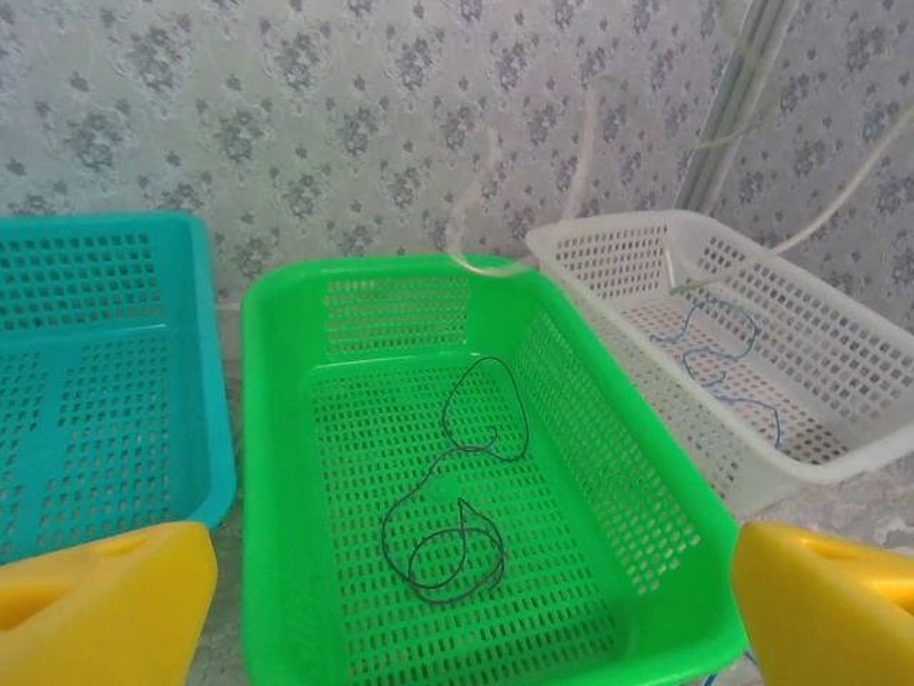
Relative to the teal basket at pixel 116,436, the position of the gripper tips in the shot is lower.
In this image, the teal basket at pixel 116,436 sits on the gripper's left.
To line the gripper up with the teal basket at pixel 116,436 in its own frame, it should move 269 mm to the left and 174 mm down.
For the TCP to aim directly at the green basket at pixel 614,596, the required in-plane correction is 98 mm to the right and 244 mm down.
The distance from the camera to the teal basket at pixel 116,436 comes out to 423 mm.
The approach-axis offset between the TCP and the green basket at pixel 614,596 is 198 mm.
